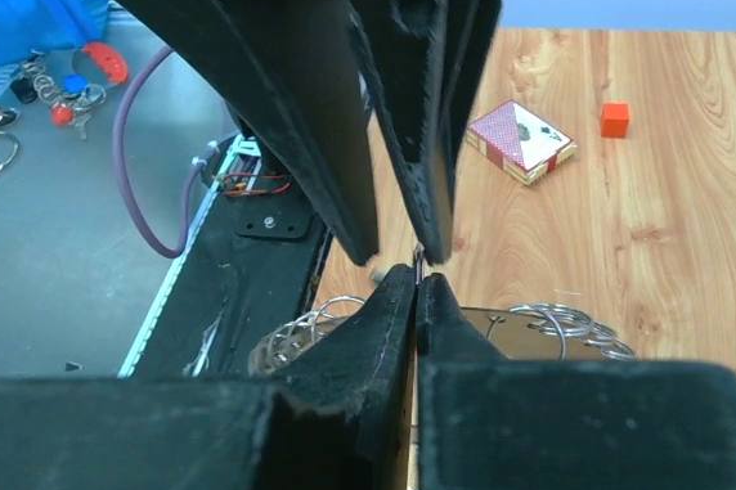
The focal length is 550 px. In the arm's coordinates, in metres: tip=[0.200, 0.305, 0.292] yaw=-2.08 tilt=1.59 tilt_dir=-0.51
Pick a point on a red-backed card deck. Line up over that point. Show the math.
Red-backed card deck: at (521, 140)
Going straight down, the gripper lands at: (419, 280)
Error right in the picture ≈ 0.076 m
Error up in the picture ≈ 0.330 m
Picture right, in the arm's axes = (cos(yaw), sin(yaw)) = (cos(-2.08), sin(-2.08)) = (-0.487, -0.873)
Picture up, in the arm's axes = (-sin(yaw), cos(yaw)) = (0.873, -0.487)
Move = error right × picture right + error up × picture up = 0.076 × (-0.487, -0.873) + 0.330 × (0.873, -0.487) = (0.251, -0.227) m
New position = tip + move = (0.200, 0.305) + (0.251, -0.227) = (0.451, 0.078) m
Distance to move = √(0.251² + (-0.227)²) = 0.338 m
Lined up before moving (within 0.02 m)? 0.338 ≥ 0.02, so no
